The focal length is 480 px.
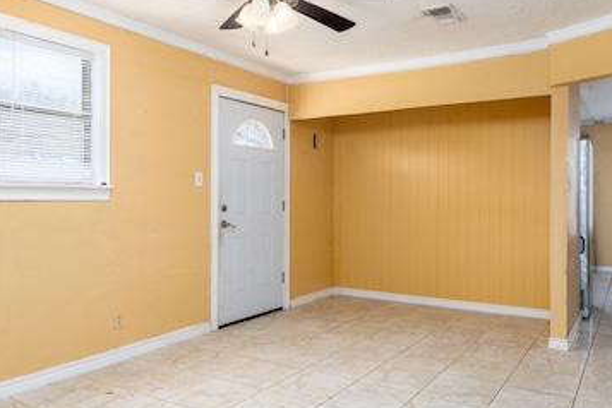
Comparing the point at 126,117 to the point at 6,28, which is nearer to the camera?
the point at 6,28

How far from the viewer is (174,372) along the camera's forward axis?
11.3 ft

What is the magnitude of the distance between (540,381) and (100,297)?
3091 mm

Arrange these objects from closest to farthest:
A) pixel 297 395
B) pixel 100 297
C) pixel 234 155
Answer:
pixel 297 395, pixel 100 297, pixel 234 155

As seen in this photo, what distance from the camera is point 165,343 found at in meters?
4.04

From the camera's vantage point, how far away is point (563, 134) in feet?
11.7

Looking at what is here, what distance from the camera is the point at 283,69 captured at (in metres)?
4.98

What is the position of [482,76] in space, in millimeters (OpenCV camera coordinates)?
(1564, -1125, 4042)

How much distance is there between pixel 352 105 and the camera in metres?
4.83

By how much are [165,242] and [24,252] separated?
1.05m

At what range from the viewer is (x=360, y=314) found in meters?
5.00

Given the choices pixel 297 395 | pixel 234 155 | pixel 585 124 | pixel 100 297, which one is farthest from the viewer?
pixel 585 124

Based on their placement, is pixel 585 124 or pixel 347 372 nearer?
pixel 347 372

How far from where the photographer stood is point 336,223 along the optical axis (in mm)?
6018

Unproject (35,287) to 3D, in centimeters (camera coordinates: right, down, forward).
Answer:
(-169, 52, 324)

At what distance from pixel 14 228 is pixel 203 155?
1.59 metres

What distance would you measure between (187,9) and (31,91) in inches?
44.7

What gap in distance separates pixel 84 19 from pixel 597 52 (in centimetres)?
364

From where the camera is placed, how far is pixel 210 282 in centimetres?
443

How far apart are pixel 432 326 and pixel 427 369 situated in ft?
3.76

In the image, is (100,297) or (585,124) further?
(585,124)

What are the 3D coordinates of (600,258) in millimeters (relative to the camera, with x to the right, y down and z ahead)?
(4816, 879, 7368)

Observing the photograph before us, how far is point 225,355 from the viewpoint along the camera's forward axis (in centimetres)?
379
